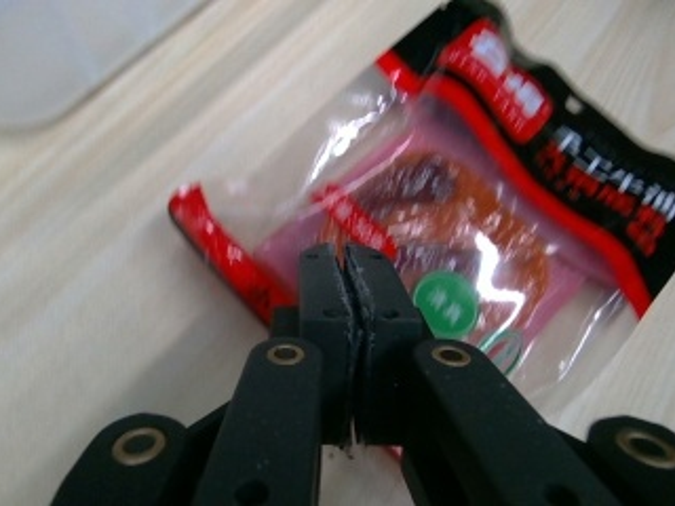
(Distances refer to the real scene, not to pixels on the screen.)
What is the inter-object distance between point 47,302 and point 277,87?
0.10 meters

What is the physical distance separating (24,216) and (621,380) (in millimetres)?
185

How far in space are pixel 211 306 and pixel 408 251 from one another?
0.190 feet

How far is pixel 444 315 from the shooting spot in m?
0.10

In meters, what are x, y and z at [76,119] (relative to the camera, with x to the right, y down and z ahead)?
(-0.085, -0.044, 0.141)

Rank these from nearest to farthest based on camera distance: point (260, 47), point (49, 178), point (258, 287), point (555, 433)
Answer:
point (555, 433) → point (258, 287) → point (49, 178) → point (260, 47)

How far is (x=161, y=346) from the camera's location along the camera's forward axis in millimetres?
123

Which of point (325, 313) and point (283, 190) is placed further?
point (283, 190)

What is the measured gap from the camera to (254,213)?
0.462 feet

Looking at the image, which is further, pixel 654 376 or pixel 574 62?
pixel 574 62

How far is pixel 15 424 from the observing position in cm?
10.9

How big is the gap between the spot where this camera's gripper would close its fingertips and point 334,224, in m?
0.01

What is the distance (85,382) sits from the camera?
0.12 meters

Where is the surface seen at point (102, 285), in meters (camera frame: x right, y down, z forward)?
(-0.067, 0.009, 0.125)

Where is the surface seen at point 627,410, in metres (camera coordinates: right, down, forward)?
(0.084, 0.046, 0.141)

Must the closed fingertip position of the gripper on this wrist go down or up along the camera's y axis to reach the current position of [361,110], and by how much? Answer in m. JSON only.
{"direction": "up", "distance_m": 0.056}

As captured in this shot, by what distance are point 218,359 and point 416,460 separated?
0.07 metres

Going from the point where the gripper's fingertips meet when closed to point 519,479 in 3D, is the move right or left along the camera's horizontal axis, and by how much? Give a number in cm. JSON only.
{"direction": "right", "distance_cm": 1.8}

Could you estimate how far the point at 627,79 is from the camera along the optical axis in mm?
188

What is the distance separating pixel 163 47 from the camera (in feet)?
0.51

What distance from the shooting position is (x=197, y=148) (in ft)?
0.48

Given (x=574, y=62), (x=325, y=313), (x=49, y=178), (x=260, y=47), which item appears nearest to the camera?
(x=325, y=313)

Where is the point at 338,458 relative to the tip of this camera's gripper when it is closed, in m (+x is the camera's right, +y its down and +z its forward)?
(0.000, 0.048, 0.008)

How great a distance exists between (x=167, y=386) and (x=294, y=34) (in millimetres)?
130

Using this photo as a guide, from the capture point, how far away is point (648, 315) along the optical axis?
6.03 inches

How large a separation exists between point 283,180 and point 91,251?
2.45 inches

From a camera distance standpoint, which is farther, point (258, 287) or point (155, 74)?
point (155, 74)
